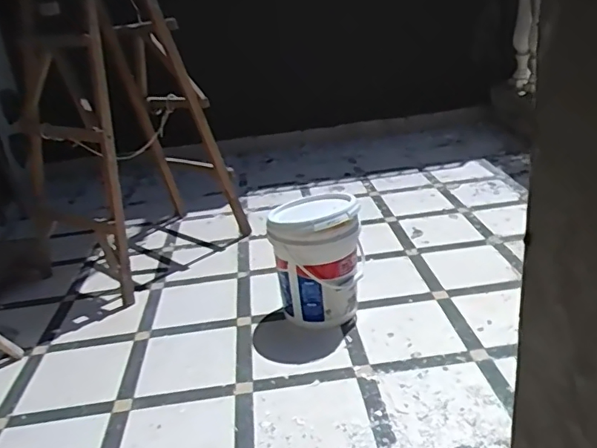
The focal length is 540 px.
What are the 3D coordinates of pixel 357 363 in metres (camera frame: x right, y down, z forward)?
(0.170, 0.404, 1.577)

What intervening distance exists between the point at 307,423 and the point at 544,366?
91.3cm

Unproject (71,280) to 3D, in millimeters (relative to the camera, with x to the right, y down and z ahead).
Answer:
(-898, 224, 2146)

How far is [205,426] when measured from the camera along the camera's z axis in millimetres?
1395

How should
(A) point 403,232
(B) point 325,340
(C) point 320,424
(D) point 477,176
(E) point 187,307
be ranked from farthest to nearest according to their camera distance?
(D) point 477,176 > (A) point 403,232 > (E) point 187,307 > (B) point 325,340 > (C) point 320,424

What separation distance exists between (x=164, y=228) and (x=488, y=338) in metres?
1.527

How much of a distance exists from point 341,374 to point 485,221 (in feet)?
3.621

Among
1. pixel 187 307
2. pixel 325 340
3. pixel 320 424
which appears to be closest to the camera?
pixel 320 424

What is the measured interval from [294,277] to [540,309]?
117.4 cm

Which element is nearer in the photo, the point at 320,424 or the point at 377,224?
the point at 320,424

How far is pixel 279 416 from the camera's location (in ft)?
4.629

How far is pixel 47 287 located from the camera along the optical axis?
2116mm

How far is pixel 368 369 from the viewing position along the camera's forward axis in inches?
61.18

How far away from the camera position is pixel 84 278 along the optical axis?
85.30 inches

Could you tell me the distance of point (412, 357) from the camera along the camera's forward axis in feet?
5.204

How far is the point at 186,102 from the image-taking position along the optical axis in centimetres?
219.9

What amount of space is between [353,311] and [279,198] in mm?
1072

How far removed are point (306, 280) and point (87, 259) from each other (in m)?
1.108

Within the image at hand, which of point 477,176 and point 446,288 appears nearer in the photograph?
point 446,288

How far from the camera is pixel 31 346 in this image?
176.2 centimetres

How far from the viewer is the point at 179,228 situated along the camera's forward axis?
8.489 ft

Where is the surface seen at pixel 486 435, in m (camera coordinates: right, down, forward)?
(0.449, 0.505, 1.293)

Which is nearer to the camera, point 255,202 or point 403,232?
point 403,232
